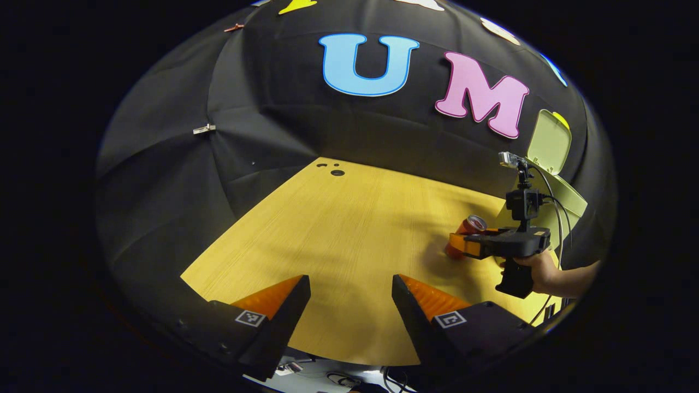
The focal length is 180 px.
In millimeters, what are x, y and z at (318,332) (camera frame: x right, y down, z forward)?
(-51, 237, 201)

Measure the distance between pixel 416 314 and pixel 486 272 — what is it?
1.327 feet

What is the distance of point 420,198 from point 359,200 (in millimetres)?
224

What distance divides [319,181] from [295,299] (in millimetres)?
530

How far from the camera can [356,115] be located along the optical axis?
0.565 metres

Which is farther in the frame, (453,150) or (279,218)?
(453,150)

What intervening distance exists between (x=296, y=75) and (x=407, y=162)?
0.589 m

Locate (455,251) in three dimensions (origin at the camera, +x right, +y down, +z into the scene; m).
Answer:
(0.246, 0.131, 0.341)

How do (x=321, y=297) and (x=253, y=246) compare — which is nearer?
(x=321, y=297)

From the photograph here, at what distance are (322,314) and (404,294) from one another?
0.642 feet

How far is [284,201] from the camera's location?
1.606 feet

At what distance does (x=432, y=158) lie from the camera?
0.609m

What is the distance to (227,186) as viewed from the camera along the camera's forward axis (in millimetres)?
621

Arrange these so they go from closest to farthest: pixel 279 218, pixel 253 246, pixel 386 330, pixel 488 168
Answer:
pixel 386 330 → pixel 253 246 → pixel 279 218 → pixel 488 168

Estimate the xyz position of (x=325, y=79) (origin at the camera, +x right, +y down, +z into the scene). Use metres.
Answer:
(-0.085, -0.484, 0.466)

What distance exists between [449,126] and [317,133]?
1.669ft

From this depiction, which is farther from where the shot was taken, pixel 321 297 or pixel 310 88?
pixel 310 88

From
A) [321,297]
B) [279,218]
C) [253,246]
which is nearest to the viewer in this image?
[321,297]

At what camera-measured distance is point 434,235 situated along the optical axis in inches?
16.82

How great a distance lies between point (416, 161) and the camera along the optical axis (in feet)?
2.111

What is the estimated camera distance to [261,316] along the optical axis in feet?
0.226

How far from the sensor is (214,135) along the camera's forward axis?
1.610 ft

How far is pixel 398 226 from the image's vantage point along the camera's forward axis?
446mm
